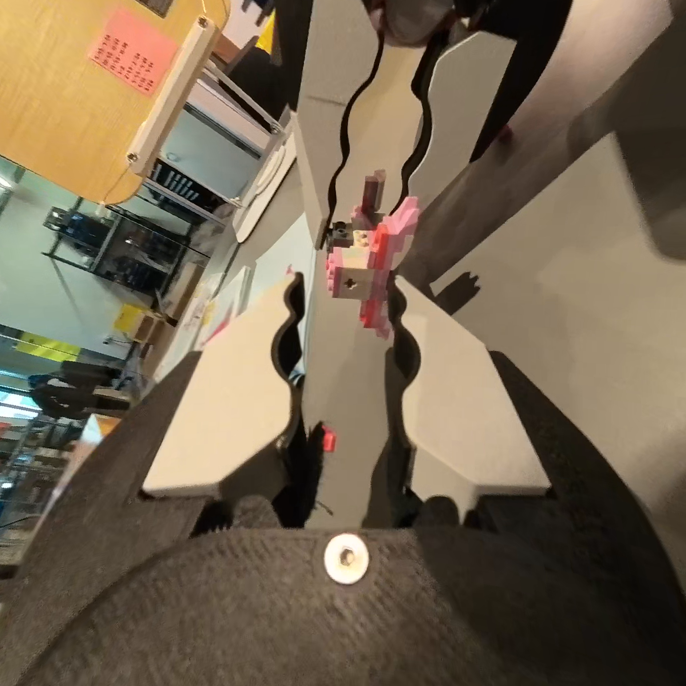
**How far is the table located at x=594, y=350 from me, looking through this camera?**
0.116 m

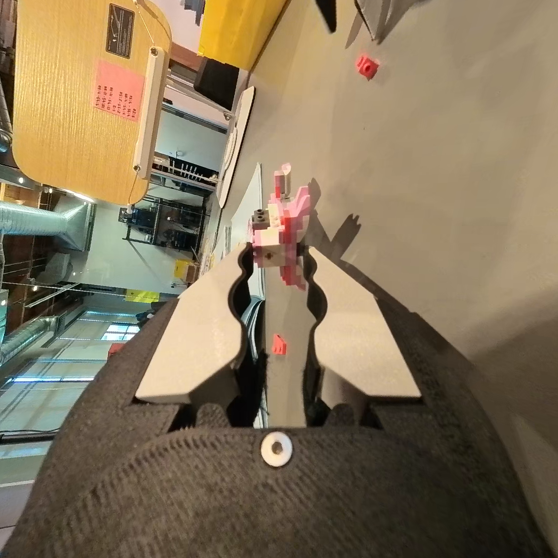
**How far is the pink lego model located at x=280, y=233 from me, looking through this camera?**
0.135 m

